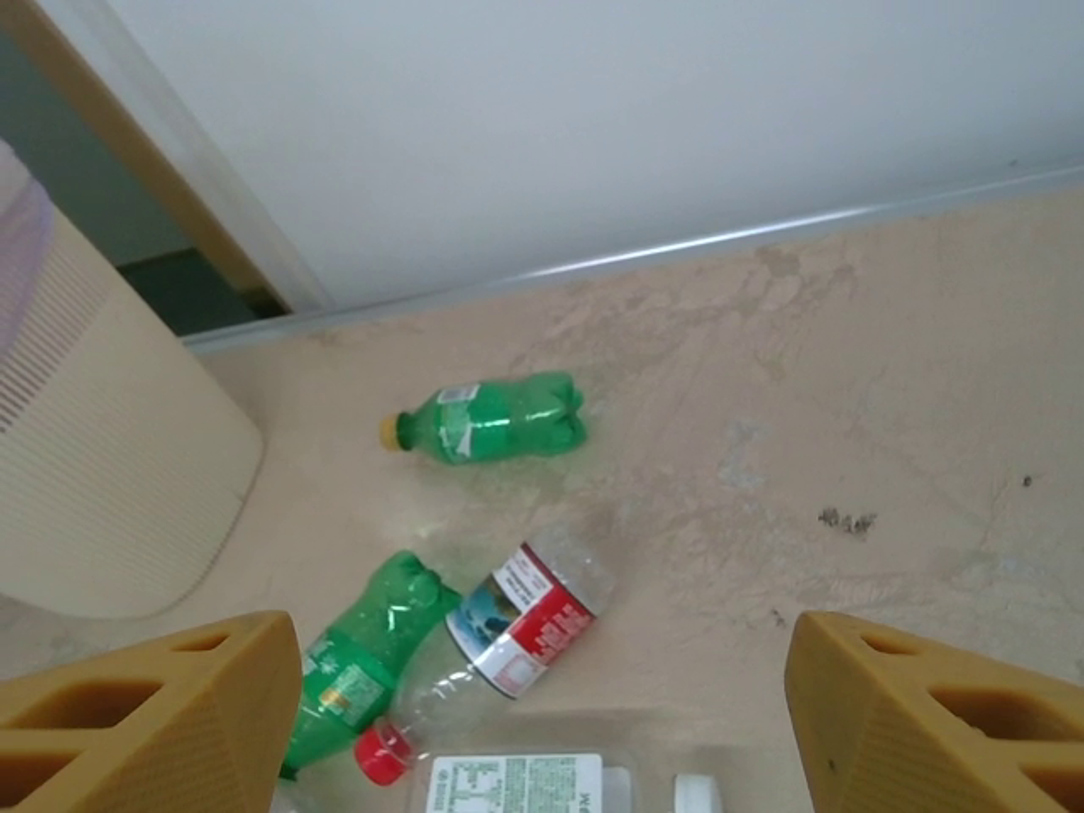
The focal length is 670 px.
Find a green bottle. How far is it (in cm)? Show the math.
Location: (480, 422)
Edges: (478, 384), (485, 460)
Size in the image = sqrt((485 - 478)^2 + (460 - 384)^2) = 76 px
Physical size ≈ 5.6 cm
Distance = focal length * physical size / size in the image = 670 * 5.6 / 76 = 49.4 cm
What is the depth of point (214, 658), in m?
0.076
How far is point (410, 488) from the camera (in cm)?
53.7
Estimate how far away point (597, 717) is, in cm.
38.0
